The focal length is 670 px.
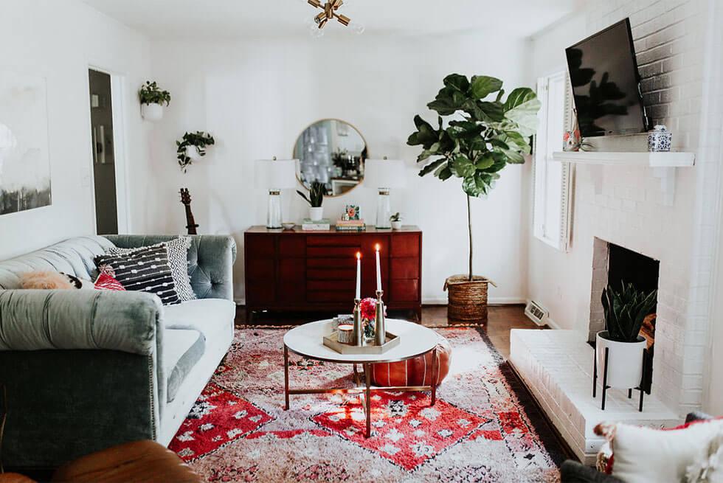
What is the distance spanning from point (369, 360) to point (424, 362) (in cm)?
63

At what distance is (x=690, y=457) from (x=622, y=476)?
7.4 inches

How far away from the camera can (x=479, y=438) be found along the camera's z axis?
3.27 metres

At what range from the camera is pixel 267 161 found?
18.1ft

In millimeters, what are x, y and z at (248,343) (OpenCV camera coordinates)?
(-820, 737, 4836)

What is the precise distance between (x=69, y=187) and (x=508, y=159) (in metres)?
3.23

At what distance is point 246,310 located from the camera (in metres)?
5.69

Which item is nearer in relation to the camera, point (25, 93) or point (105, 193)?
point (25, 93)

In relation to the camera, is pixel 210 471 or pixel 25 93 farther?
pixel 25 93

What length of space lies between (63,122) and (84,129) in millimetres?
282

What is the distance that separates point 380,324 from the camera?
3344 mm

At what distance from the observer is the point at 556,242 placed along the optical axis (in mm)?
5324

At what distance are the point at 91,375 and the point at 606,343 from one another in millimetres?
2281

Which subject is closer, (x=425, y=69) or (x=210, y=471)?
(x=210, y=471)

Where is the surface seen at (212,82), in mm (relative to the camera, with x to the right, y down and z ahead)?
(-1302, -1395, 5848)

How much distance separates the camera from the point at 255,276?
5.54 meters

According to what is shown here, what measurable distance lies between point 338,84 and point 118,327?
12.2 feet

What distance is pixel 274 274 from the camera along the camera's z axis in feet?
18.2

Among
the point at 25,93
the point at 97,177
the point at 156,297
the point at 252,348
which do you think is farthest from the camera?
the point at 97,177

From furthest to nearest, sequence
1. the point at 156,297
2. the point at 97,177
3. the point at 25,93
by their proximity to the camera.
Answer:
the point at 97,177 → the point at 25,93 → the point at 156,297

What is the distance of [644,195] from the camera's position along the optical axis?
342 centimetres

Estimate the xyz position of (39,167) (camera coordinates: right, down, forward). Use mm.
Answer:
(-1863, -427, 3863)

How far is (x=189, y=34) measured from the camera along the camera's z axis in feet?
18.3
